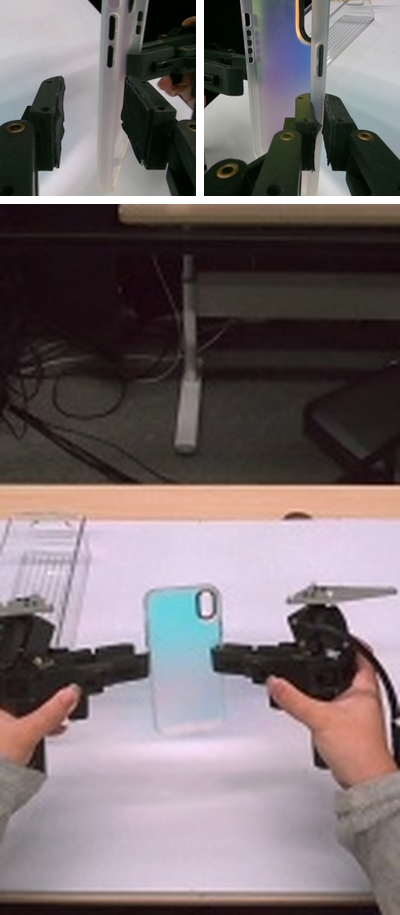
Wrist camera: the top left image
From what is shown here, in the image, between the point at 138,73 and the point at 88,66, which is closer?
the point at 138,73

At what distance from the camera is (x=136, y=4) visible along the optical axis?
0.150 metres

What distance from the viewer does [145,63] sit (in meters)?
0.163

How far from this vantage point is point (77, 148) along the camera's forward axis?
261 millimetres

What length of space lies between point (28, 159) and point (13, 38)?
11.19 inches

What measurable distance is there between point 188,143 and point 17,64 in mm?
255

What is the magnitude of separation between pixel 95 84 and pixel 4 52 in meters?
0.152

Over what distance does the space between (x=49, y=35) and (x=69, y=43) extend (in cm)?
4.2

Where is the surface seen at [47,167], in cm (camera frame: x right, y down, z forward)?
(-2.0, 2.7, 8.3)

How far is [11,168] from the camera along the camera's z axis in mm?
55

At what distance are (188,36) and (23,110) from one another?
0.622 feet

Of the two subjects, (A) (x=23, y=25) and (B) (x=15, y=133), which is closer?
(B) (x=15, y=133)

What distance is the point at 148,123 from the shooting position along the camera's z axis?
0.084 metres

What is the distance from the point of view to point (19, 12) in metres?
0.347

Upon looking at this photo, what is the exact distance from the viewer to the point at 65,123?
272 mm

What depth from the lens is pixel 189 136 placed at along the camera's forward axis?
0.072 m

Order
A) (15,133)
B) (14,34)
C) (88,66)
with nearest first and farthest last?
(15,133) < (14,34) < (88,66)

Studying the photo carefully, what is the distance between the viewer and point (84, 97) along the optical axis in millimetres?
324

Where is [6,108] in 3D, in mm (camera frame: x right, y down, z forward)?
(-102, 12, 230)

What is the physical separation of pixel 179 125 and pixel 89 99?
25.5cm

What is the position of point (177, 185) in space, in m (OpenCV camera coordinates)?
(0.027, 0.030, 0.076)

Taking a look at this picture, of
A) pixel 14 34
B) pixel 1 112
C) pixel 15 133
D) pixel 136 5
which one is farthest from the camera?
pixel 14 34

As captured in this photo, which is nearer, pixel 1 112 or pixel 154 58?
pixel 154 58
